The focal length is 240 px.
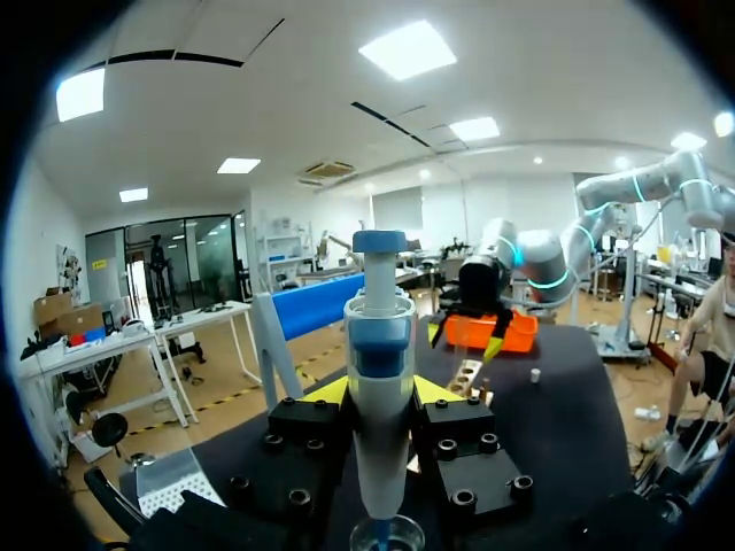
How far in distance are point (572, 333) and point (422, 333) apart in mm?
557

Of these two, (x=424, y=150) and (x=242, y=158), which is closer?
(x=242, y=158)

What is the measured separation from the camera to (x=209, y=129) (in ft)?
5.913

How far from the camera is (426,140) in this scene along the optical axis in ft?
10.403

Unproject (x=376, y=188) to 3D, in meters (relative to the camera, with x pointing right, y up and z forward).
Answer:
(-0.073, 2.432, 5.741)

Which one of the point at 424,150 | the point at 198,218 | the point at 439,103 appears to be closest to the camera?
the point at 439,103

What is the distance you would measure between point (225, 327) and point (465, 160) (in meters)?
5.169

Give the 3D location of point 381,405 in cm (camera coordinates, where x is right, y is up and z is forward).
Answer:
(0.1, -5.7, 10.7)

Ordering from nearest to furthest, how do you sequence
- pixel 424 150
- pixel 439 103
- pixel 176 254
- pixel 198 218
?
pixel 439 103 → pixel 424 150 → pixel 176 254 → pixel 198 218

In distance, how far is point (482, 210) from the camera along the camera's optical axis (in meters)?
4.931

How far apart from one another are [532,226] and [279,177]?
5.265m

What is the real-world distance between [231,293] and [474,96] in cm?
605.9

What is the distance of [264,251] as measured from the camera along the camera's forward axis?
451.3 centimetres

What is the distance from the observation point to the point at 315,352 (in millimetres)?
2530

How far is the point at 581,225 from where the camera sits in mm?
471

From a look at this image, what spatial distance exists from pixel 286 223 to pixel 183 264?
2.629m

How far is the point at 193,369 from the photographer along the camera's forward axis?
2.026 metres

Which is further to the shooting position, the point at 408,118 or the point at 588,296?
the point at 588,296

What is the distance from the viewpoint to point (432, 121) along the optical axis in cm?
251.2

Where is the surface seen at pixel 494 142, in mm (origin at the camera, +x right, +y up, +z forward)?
(1836, 2290, 3081)

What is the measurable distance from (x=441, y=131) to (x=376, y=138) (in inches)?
36.77

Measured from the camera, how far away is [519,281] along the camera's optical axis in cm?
172.7

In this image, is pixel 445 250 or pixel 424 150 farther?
pixel 424 150
